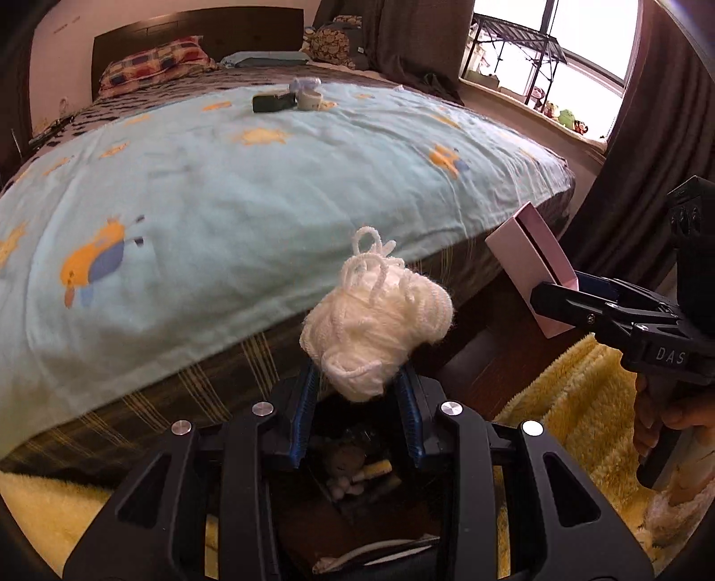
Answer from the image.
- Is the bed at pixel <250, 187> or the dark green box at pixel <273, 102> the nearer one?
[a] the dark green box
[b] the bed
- b
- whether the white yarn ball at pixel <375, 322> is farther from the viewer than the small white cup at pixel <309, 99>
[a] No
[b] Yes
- a
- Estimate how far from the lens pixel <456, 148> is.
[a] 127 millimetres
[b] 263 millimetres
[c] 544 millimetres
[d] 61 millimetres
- b
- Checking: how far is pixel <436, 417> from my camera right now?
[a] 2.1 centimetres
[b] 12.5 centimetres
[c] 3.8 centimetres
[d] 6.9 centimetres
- d
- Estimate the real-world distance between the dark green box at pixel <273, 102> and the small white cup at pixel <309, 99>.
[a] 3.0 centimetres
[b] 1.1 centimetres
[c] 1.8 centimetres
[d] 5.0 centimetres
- d
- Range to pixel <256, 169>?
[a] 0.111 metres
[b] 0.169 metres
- b
